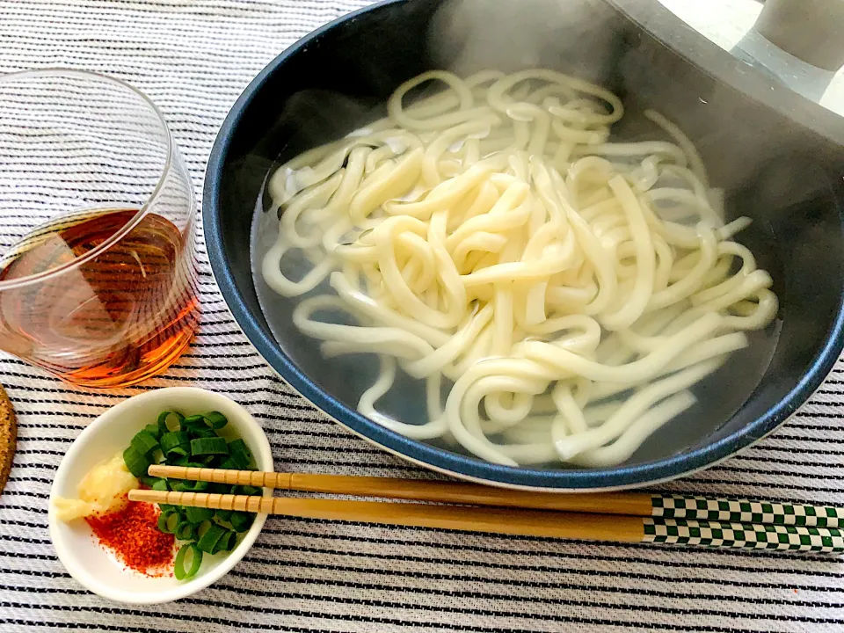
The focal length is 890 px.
Is pixel (218, 43) less than 61cm out from the lens?
[a] Yes [b] No
[a]
How far away from the viewer does the small white dish @ (116, 441) sit?
[a] 30cm [b] 17cm
[a]
How much distance separates the camera from pixel (622, 239)?
[a] 33cm [b] 20cm
[a]
the depth at pixel (315, 464)?
[a] 30cm [b] 22cm
[a]
